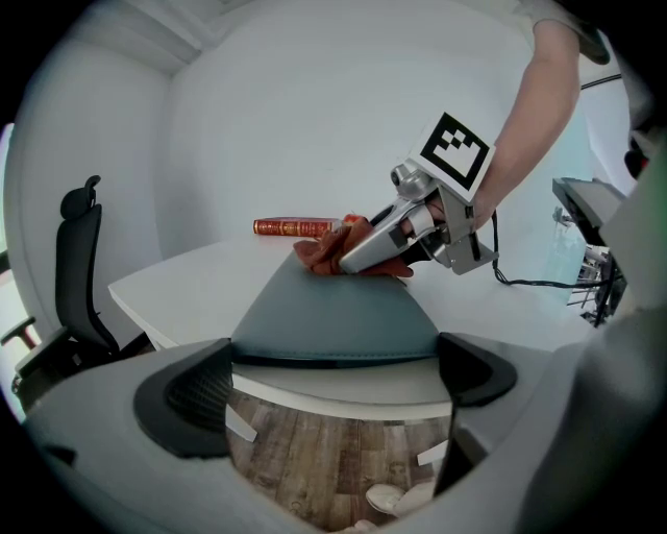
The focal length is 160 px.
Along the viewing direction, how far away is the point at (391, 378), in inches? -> 3.4 in
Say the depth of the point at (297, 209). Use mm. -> 664 mm
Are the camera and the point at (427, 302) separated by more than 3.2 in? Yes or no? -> yes
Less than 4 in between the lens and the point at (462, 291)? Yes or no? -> no
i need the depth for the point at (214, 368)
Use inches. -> 2.6 in
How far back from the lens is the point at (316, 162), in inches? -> 23.1 in
